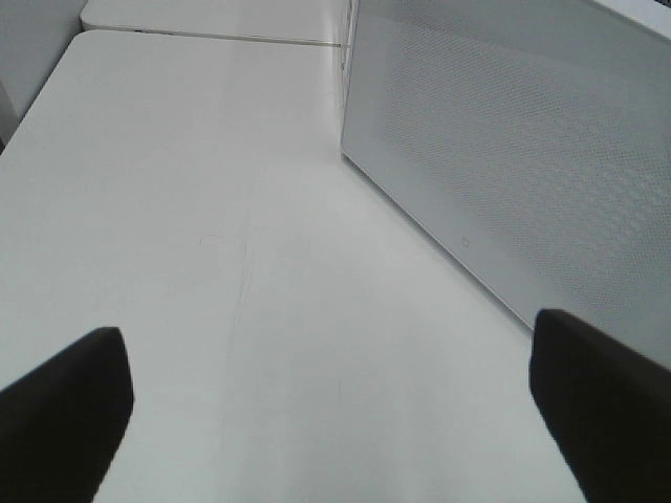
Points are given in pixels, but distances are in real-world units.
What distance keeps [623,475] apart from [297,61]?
0.64m

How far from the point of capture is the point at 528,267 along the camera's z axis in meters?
0.39

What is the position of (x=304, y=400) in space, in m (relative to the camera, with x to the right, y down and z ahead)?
(-0.021, 0.122, 0.368)

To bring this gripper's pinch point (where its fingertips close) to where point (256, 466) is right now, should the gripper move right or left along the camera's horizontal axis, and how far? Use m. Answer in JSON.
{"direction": "left", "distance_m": 0.050}

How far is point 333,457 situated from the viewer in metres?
0.34

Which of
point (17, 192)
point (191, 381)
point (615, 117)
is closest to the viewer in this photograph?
point (615, 117)

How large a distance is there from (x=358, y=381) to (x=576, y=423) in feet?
0.94

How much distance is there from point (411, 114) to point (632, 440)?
366 mm

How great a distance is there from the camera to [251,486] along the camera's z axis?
0.33m

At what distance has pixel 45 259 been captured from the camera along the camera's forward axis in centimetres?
43.5

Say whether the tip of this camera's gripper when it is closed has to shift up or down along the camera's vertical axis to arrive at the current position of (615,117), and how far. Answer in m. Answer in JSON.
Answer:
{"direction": "up", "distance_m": 0.093}

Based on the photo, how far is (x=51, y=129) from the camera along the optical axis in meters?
0.55

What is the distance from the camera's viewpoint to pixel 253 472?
33.4 centimetres

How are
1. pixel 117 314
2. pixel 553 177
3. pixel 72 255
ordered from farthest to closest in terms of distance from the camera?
pixel 72 255 > pixel 117 314 > pixel 553 177

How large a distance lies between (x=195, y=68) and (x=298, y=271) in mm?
336

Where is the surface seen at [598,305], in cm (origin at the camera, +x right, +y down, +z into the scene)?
(17.8, 5.2, 35.2)

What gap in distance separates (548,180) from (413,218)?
0.16m

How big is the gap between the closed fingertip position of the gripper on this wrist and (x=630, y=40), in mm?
246

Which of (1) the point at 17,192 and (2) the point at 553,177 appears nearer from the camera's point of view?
(2) the point at 553,177

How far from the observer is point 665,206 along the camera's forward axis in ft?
0.94

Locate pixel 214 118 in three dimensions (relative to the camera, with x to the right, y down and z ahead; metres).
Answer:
(-0.133, -0.122, 0.577)

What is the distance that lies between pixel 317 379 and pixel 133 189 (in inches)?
10.27

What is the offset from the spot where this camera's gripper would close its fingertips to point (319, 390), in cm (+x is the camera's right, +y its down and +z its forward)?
(-1.0, 8.5, 25.4)

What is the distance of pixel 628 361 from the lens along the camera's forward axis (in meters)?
0.09

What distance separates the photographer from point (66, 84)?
602 millimetres

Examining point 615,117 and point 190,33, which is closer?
point 615,117

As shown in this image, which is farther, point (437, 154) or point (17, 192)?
point (17, 192)
